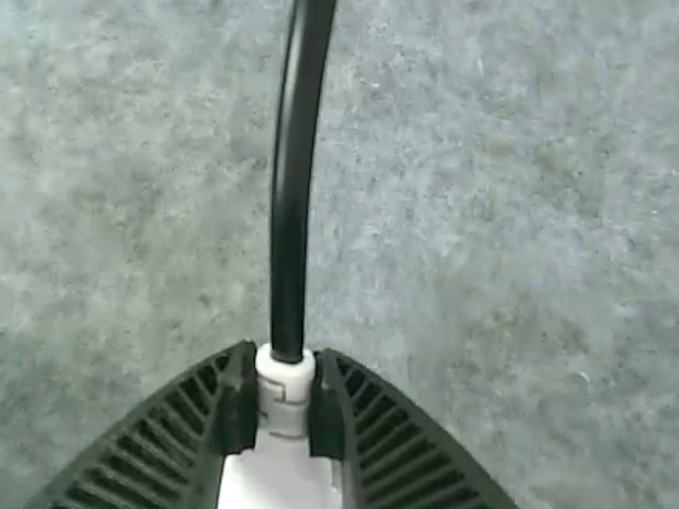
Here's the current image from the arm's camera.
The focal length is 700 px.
Question: Estimate depth: the spot at 368,449. I need it in m.
Answer: 0.102

Question: Please determine how far apart the spot at 381,127 and the spot at 368,449 are. I need it in m.
Answer: 0.123

Question: What's the depth to the spot at 161,331? I need it in m.
Answer: 0.199

Question: What distance is the spot at 563,152 from the camera at? I need it in m.
Answer: 0.199

Question: If I'm looking through this camera, how far away is the spot at 174,251? I need it in m.
Answer: 0.203

